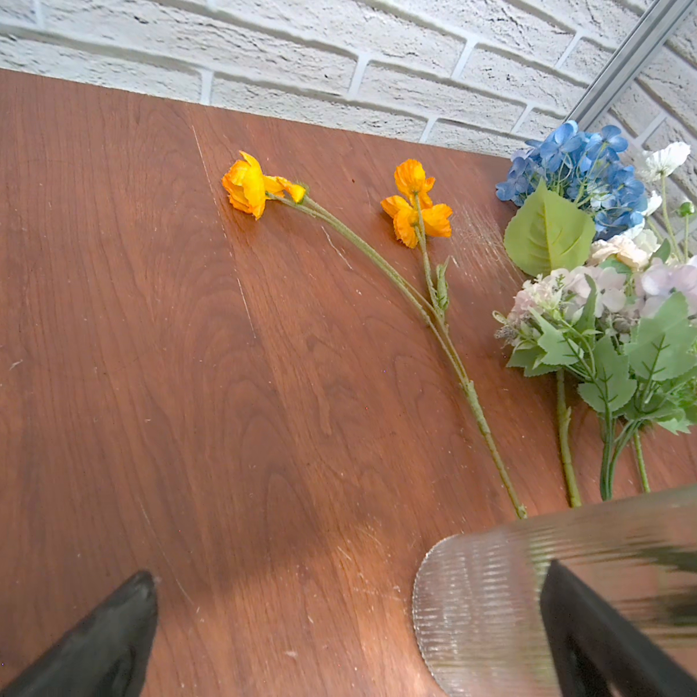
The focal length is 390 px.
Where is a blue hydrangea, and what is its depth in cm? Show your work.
Position in the image: (572, 161)
Edge pixels: (526, 149), (646, 199)
Size in pixels = sqrt((646 - 526)^2 + (199 - 149)^2) = 130 px
Real size: about 16.2 cm
Depth = focal length * real size / size in pixels = 390 * 16.2 / 130 = 48.6 cm
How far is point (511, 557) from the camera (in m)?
0.187
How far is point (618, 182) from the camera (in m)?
0.496
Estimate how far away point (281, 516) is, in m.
0.232
